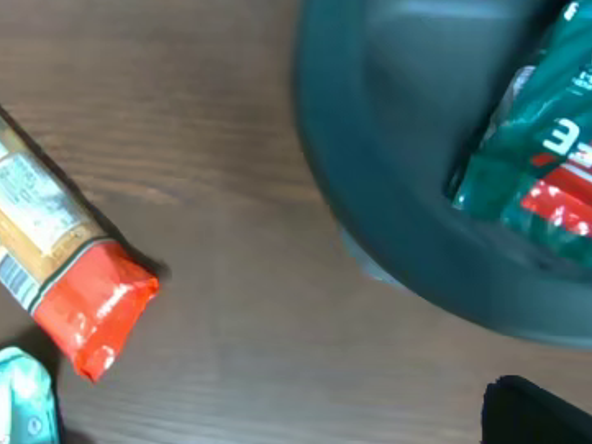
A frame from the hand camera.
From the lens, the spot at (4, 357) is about 13.9 inches away.
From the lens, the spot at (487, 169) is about 14.8 inches away.
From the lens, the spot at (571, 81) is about 13.4 inches away.
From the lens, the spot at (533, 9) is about 17.0 inches away.
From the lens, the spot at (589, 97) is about 13.4 inches away.
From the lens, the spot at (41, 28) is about 17.2 inches away.
